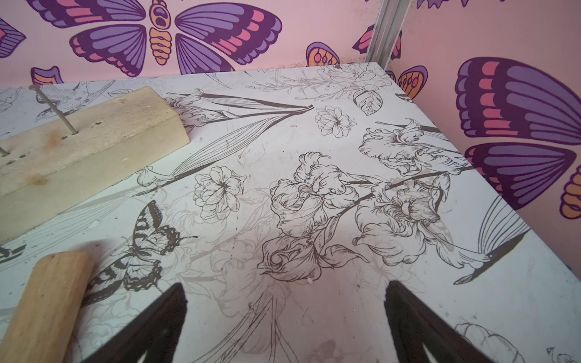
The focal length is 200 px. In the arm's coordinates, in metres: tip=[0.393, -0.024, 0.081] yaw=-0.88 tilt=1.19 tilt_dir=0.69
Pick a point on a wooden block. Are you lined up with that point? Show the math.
Wooden block: pixel (78, 150)
Going straight down, the gripper lands at: (285, 322)
Error right in the picture ≈ -0.199 m
Error up in the picture ≈ 0.119 m
Picture right, in the arm's axes = (cos(yaw), sin(yaw)) = (cos(-0.88), sin(-0.88)) = (0.637, -0.771)
Picture up, in the arm's axes = (-sin(yaw), cos(yaw)) = (0.771, 0.637)
Move = error right × picture right + error up × picture up = -0.199 × (0.637, -0.771) + 0.119 × (0.771, 0.637) = (-0.035, 0.229) m
Goal = tip + move = (0.393, -0.024) + (-0.035, 0.229) = (0.358, 0.205) m
Length of the move = √((-0.035)² + 0.229²) = 0.232 m
Lined up (within 0.02 m)? 0.232 ≥ 0.02, so no
